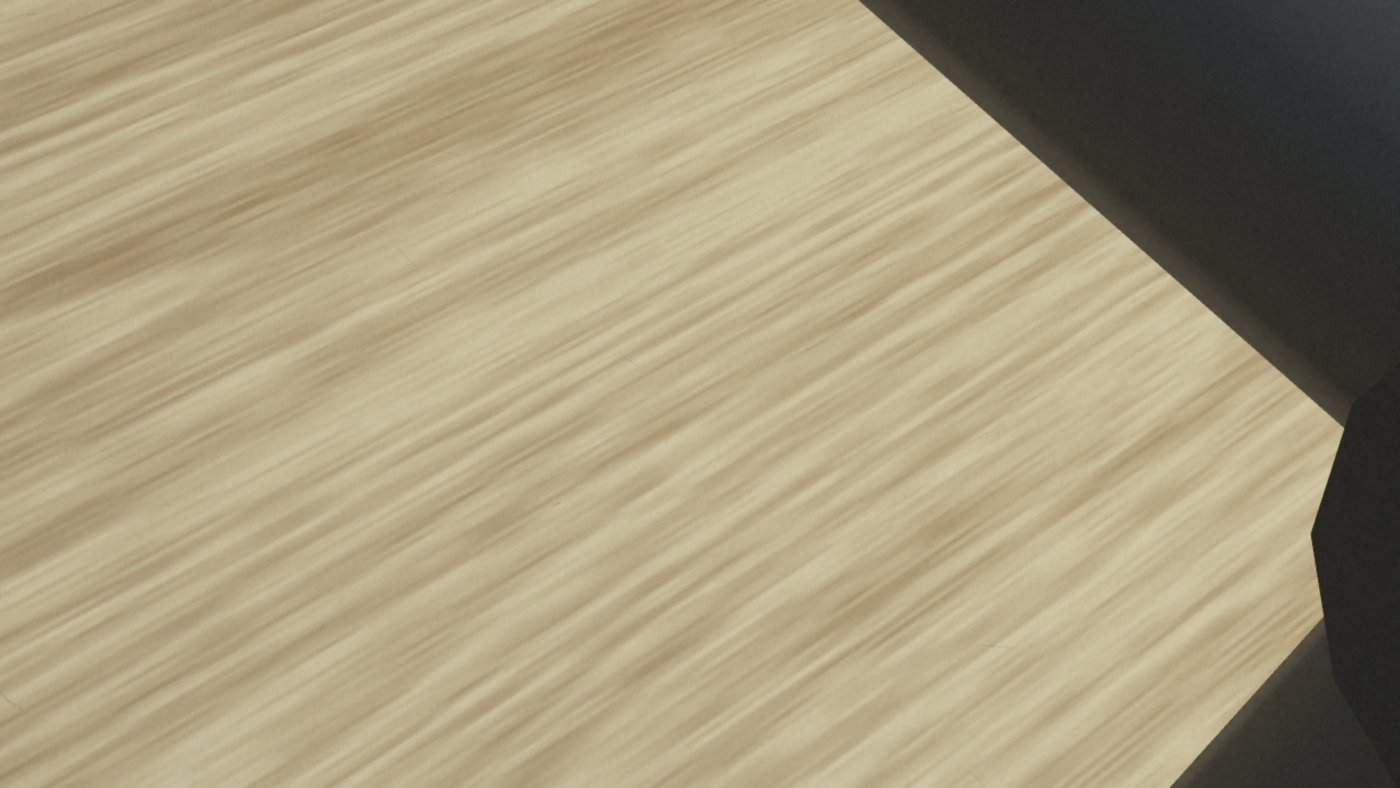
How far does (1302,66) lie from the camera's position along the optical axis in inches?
14.19

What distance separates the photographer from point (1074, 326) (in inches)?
34.36

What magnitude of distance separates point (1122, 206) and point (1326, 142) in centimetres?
3.8

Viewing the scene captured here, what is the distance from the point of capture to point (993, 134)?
3.023 ft

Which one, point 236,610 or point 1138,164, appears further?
point 236,610

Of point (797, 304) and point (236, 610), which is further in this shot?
point (797, 304)

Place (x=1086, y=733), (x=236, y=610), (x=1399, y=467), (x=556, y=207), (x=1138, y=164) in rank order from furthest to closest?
1. (x=556, y=207)
2. (x=1086, y=733)
3. (x=236, y=610)
4. (x=1138, y=164)
5. (x=1399, y=467)

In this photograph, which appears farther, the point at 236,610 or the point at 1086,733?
the point at 1086,733

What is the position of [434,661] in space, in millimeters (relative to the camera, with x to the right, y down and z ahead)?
(-59, 60, 723)

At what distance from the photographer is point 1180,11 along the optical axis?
0.371 metres

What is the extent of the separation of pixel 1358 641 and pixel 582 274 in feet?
1.648

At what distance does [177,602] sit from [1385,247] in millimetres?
413

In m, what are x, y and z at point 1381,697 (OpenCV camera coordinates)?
(0.071, 0.032, 0.339)

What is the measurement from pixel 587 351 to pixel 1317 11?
458 millimetres

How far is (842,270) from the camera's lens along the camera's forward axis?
86.0 cm

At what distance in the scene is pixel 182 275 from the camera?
78.3 cm

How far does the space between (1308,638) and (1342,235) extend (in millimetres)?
60

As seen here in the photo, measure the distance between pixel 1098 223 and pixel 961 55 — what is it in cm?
50.8

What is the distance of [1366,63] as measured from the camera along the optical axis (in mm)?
356

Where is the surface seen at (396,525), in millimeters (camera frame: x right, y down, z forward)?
(-70, 30, 748)

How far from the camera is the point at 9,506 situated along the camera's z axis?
28.22 inches

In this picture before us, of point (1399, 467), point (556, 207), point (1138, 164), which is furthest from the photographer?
point (556, 207)

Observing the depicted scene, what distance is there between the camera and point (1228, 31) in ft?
1.204
